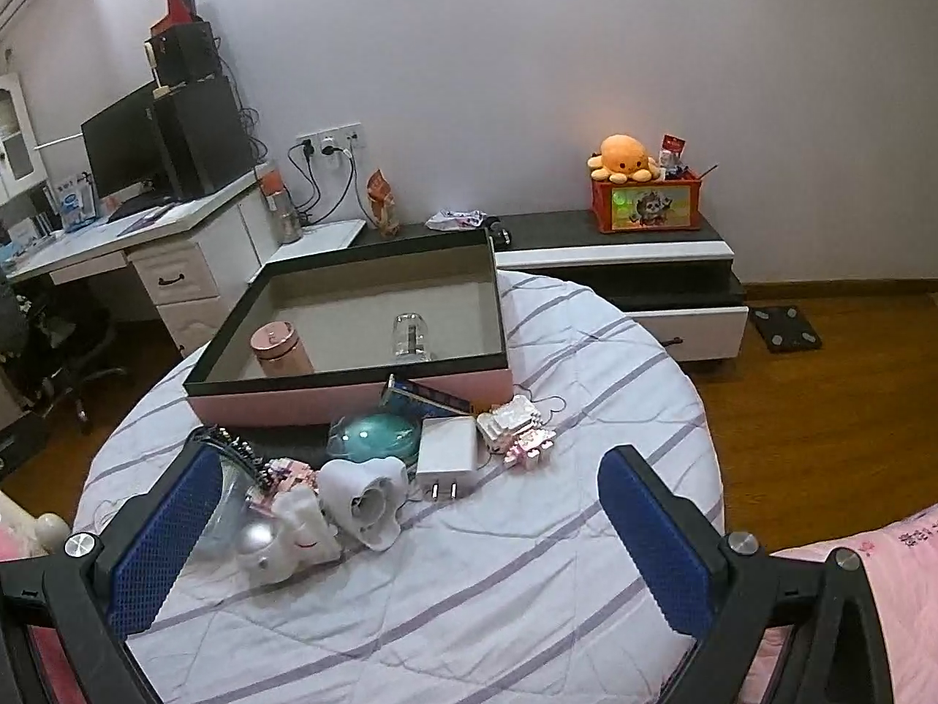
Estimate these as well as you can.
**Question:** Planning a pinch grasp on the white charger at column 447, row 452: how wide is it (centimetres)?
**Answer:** The white charger at column 447, row 452: about 4.1cm.

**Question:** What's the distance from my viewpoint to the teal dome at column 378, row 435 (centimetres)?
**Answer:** Close to 32.0cm.

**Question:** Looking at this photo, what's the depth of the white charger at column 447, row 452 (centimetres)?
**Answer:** Looks like 30.1cm.

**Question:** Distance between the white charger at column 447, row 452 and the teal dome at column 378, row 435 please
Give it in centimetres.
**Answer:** It comes to 5.3cm.

